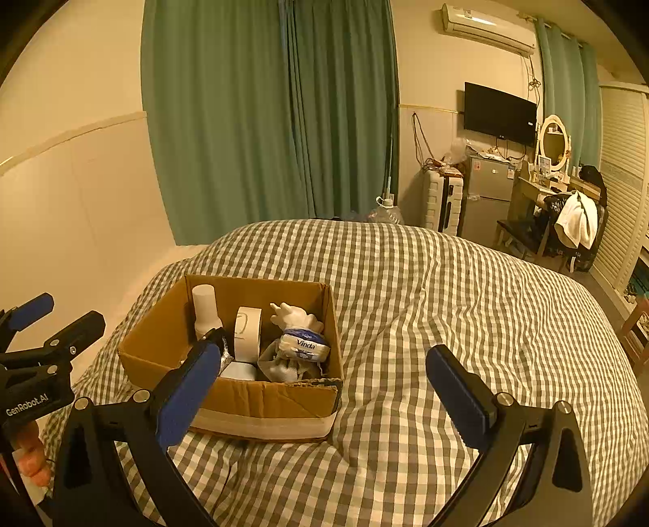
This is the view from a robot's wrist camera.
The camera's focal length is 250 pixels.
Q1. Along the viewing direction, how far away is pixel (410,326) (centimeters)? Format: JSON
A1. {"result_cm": 33.5}

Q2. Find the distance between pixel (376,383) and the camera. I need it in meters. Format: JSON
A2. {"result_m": 0.262}

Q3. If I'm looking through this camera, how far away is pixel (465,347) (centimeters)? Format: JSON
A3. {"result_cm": 32.2}

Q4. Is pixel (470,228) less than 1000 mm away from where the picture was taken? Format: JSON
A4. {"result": false}

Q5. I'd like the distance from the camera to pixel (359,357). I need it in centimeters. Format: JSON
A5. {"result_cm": 30.2}

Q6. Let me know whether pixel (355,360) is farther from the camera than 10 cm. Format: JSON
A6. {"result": true}

